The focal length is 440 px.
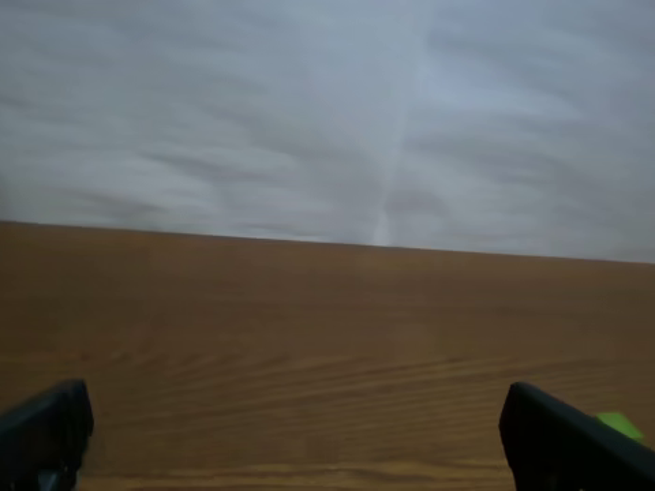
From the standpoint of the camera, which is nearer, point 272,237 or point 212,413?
point 212,413

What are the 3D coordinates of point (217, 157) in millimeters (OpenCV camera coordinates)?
(-153, -122, 604)

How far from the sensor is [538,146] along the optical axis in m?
0.697

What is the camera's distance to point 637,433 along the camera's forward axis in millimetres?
422

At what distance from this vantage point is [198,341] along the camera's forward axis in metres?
0.427

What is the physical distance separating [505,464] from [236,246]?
0.423m

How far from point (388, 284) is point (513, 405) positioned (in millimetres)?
514

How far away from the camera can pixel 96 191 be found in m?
0.589

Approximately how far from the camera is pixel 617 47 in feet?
2.125

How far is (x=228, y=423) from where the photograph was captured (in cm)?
34.6

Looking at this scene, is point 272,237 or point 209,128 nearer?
point 209,128

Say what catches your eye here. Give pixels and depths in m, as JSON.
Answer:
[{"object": "pale wall", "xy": [272, 111], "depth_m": 0.592}]

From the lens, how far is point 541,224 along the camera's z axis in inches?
30.13

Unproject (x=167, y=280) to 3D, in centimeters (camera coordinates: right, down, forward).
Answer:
(-19.4, 4.2, 52.0)

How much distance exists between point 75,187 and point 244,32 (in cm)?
30.9

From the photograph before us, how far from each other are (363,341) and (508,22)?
18.17 inches

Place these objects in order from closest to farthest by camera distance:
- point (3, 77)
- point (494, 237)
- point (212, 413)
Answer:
point (212, 413), point (3, 77), point (494, 237)

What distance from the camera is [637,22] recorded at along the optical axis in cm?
63.6
